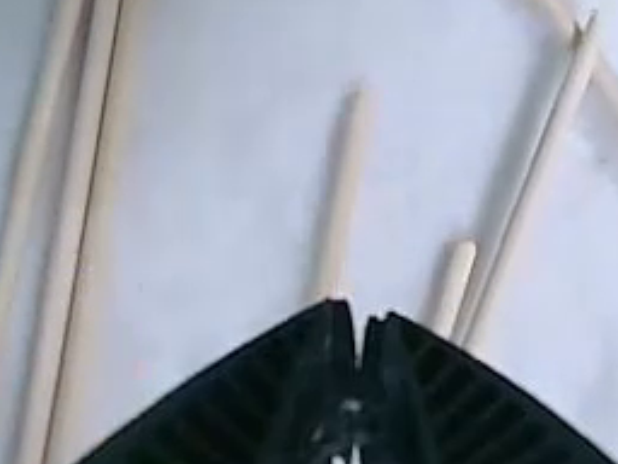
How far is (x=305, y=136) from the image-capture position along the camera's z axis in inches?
9.90

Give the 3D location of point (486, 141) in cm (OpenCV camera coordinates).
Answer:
(4.1, -2.1, 24.9)

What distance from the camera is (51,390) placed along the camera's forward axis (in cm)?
25.0

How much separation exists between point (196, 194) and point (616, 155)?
96 mm

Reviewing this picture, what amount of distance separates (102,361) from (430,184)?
83 millimetres

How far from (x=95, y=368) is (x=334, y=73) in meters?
0.085

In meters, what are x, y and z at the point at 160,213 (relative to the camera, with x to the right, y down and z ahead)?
(-0.034, -0.004, 0.252)

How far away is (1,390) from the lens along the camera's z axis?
0.823ft

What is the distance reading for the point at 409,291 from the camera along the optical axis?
0.247 m

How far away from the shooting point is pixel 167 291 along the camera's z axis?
0.250 m

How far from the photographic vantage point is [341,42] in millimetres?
253

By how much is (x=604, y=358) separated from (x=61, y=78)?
5.47 inches

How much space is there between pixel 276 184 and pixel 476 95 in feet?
0.166

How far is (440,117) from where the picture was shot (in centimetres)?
25.0

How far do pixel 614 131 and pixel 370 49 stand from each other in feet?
0.195

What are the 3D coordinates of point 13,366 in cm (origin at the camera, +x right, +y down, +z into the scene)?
(-6.5, 3.0, 25.1)

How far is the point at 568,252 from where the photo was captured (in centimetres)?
24.5

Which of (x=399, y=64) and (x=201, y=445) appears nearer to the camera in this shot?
(x=201, y=445)

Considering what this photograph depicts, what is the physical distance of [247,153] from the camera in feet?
0.826

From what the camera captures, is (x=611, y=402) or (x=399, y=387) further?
(x=611, y=402)
